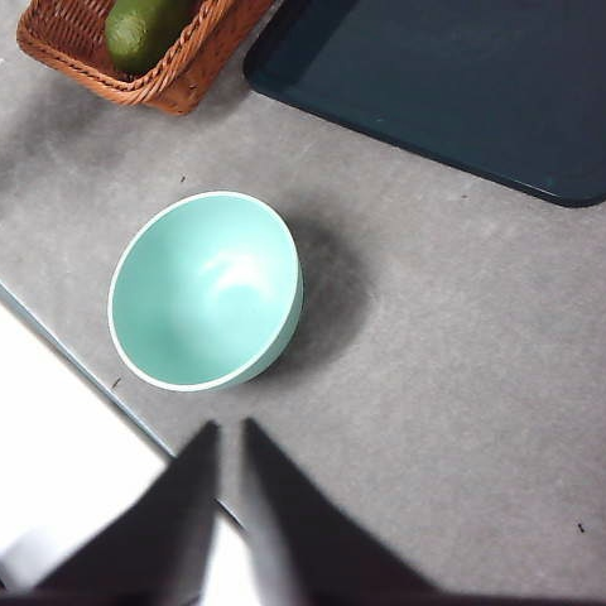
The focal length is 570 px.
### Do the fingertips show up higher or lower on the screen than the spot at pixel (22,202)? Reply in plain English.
The fingertips are lower in the picture.

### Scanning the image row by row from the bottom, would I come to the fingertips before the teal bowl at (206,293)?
Yes.

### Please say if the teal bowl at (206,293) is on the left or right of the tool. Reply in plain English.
Left.

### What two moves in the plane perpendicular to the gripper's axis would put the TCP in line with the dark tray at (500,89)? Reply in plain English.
To line the gripper up with the dark tray at (500,89) in its own frame, it should move 162 mm to the right and 67 mm up.

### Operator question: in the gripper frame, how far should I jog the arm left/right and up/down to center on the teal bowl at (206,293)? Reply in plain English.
Move the gripper 15 mm to the left and 60 mm down.

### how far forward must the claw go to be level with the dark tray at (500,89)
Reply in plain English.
It's 259 mm.

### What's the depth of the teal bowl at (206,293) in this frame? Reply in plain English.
Looks like 378 mm.

